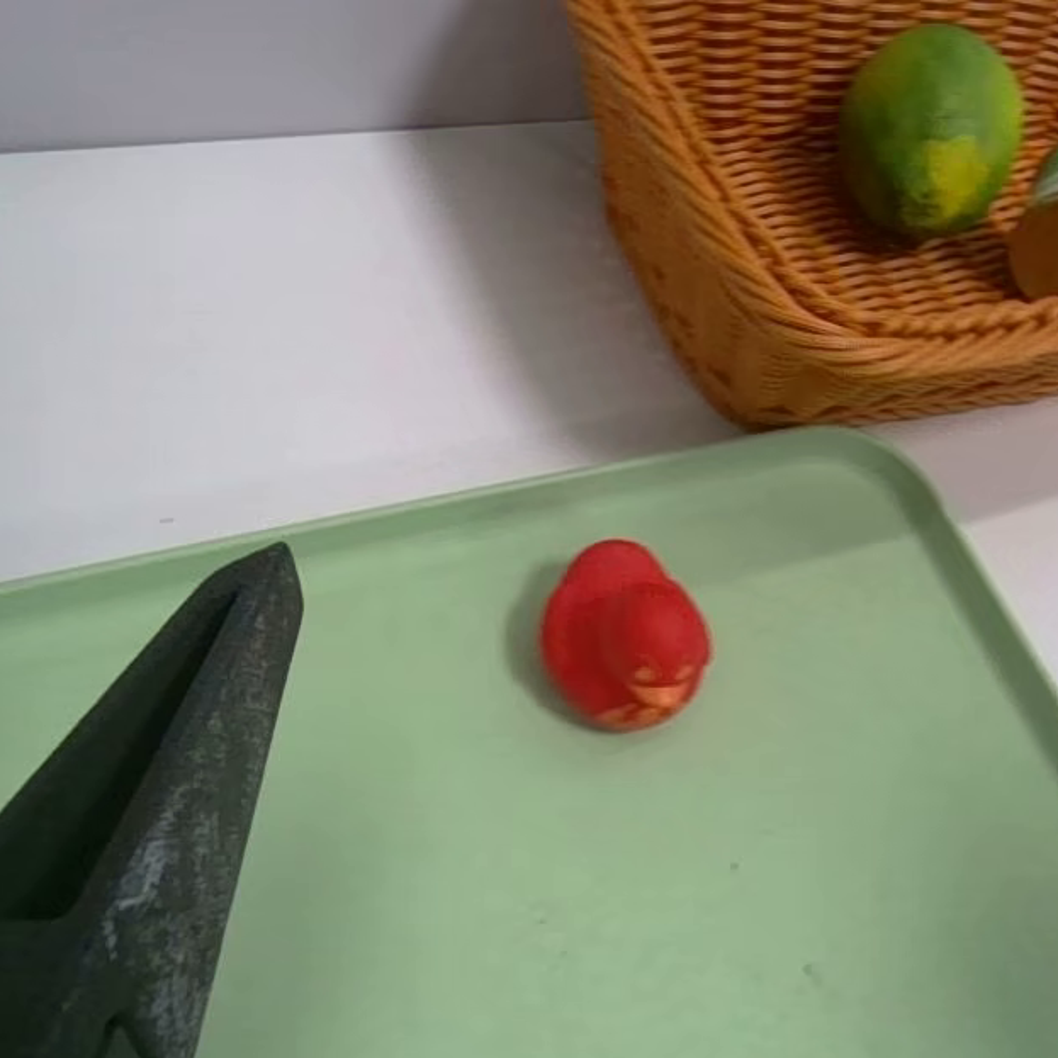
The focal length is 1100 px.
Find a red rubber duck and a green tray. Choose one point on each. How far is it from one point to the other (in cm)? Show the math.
Red rubber duck: pixel (625, 642), depth ≈ 27.3 cm
Green tray: pixel (753, 953), depth ≈ 27.8 cm
Difference in the image plane ≈ 8.5 cm
Depth difference = 27.8 - 27.3 = 0.5 cm
Total distance = √(difference in the image plane² + depth difference²) = √(8.5² + 0.5²) = 8.5 cm
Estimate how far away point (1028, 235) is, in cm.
40.2
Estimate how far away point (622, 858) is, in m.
0.282
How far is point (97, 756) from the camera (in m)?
0.088
